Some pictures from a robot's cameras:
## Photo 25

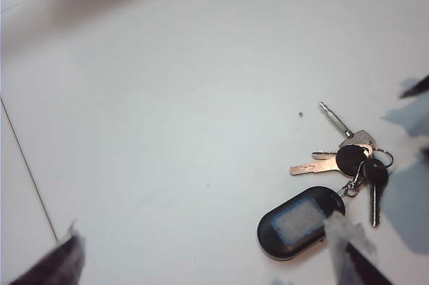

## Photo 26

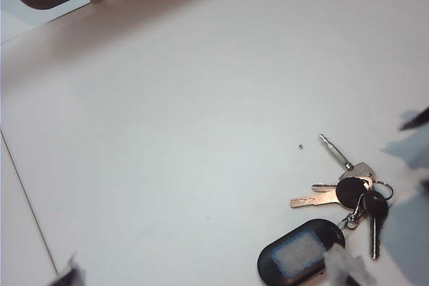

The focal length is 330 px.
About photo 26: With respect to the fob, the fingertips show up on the left side of the frame.
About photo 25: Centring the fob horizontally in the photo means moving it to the left.
